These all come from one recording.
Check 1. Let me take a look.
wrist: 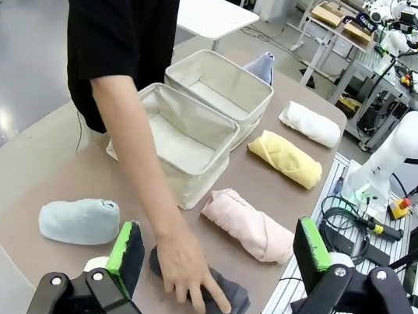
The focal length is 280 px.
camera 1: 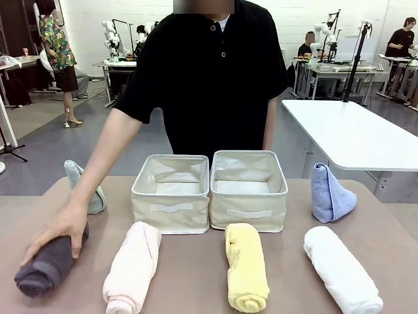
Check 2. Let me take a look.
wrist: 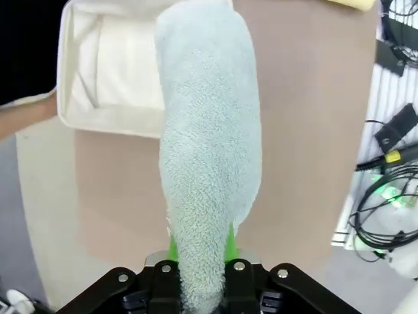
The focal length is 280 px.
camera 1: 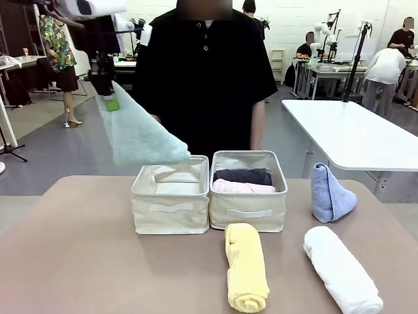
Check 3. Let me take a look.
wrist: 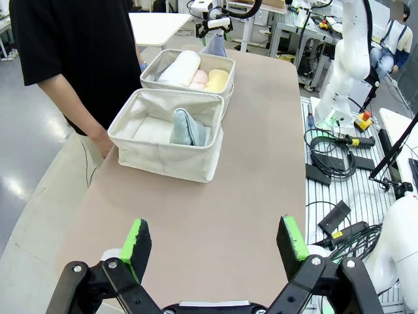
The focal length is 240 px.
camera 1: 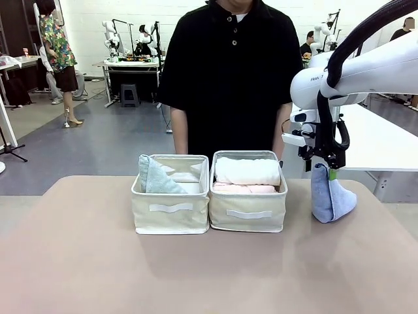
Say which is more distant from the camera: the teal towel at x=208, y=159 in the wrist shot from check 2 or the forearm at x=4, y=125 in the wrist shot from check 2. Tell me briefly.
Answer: Probably the forearm.
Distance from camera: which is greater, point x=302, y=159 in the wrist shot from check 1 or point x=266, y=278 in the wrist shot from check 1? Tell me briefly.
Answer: Farther: point x=302, y=159 in the wrist shot from check 1
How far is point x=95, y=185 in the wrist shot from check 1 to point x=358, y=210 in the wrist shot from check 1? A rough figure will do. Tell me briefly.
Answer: Estimated: 93 centimeters.
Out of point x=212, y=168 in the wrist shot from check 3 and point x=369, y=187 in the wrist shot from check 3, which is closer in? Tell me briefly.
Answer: Point x=212, y=168 in the wrist shot from check 3 sits closer.
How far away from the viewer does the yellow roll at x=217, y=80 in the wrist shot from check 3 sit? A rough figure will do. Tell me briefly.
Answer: Approximately 78 centimeters.
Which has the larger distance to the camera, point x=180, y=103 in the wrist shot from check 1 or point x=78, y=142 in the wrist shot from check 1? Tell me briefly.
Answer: The more distant is point x=78, y=142 in the wrist shot from check 1.
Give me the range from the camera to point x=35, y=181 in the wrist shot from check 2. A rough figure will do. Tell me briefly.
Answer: 163 centimeters from the camera.
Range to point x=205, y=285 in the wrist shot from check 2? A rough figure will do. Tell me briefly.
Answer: Close to 11 centimeters.
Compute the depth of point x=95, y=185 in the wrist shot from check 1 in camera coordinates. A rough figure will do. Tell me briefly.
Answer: Close to 65 centimeters.
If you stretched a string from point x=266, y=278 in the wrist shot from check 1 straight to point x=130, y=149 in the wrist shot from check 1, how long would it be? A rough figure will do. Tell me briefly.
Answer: It's about 42 centimeters.
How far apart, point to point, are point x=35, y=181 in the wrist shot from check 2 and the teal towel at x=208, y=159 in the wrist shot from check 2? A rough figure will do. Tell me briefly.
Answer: Straight line: 191 centimeters.
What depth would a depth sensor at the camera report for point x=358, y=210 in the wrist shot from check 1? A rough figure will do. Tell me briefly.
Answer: 98 centimeters, roughly.
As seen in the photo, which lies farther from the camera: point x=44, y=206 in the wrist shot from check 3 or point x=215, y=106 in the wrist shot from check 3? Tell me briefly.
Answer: It's point x=44, y=206 in the wrist shot from check 3.
